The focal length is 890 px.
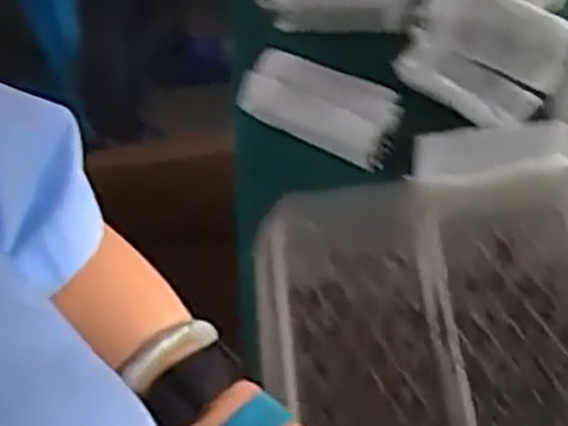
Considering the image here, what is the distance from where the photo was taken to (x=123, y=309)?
41.6cm

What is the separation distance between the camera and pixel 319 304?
538 mm

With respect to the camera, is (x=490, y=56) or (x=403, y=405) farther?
(x=490, y=56)

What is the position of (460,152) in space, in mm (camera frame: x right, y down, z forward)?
(141, -48, 703)

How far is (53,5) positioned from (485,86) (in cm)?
89.2

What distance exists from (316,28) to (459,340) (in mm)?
396

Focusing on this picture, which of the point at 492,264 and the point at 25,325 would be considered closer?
the point at 25,325

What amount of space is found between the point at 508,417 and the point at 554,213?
136mm

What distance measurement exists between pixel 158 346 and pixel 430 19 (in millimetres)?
428

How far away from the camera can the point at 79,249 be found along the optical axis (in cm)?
41.0

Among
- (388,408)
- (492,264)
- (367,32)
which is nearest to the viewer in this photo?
(388,408)

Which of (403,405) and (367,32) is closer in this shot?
(403,405)

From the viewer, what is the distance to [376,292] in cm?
54.4

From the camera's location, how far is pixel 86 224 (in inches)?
16.45

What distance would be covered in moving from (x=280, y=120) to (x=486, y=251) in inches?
9.90

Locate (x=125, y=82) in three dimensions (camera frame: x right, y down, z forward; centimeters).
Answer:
(-26.2, -21.7, 147.3)

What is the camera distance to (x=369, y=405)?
50.2 centimetres

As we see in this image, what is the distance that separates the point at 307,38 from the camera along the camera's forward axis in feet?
2.719

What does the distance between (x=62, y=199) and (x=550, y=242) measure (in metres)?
0.299

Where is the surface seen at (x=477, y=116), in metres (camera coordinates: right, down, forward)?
(0.159, -0.079, 0.720)

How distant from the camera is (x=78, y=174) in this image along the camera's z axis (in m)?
0.410

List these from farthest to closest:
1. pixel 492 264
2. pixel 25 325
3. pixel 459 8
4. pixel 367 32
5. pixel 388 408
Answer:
pixel 367 32, pixel 459 8, pixel 492 264, pixel 388 408, pixel 25 325

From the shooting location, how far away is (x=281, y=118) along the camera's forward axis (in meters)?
0.742
